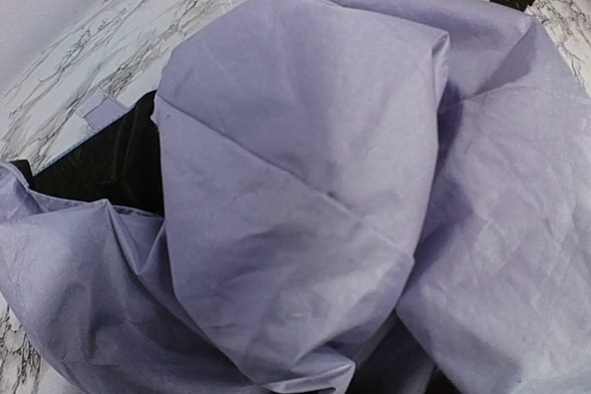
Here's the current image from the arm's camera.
Query: Estimate the distance between the fingertips and the fabric at <384, 150>. Give it in centimeters.
Result: 7.3 centimeters
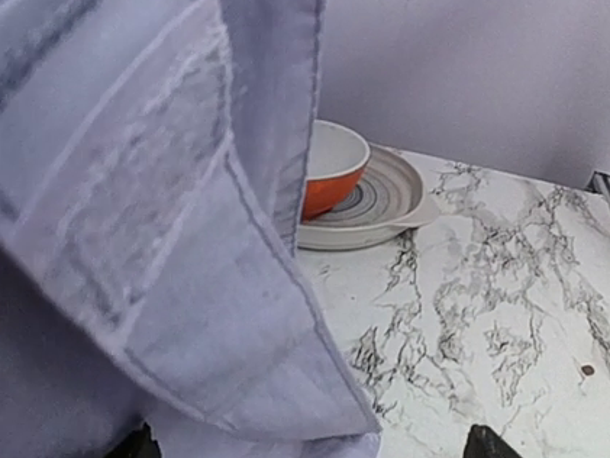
Query: Estimate the distance between the fingertips and the orange-and-white bowl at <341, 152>. Give it in centimeters.
Result: 33.9 centimeters
